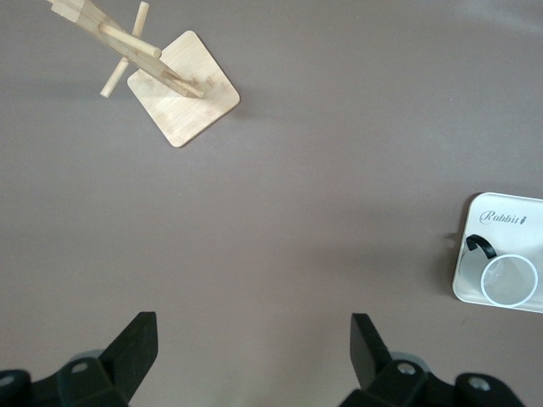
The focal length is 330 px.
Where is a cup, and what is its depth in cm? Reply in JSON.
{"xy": [506, 279], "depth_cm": 62.7}
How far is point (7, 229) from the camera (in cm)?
67.2
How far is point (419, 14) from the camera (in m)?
0.595
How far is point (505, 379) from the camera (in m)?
0.672
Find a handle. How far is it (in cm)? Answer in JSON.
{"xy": [473, 241], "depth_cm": 60.0}
